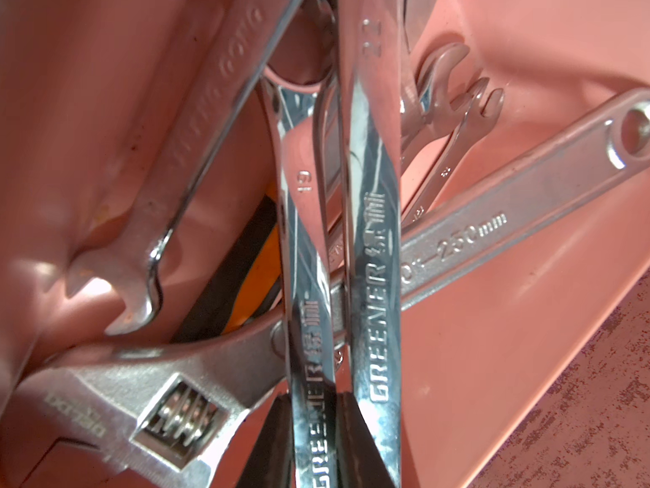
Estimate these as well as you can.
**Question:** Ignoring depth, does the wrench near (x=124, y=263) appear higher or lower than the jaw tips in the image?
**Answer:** higher

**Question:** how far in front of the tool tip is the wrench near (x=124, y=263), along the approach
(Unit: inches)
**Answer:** 0.5 in

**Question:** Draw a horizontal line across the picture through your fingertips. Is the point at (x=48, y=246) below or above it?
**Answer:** above

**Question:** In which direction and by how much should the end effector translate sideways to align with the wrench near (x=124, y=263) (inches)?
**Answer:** 2.3 in left

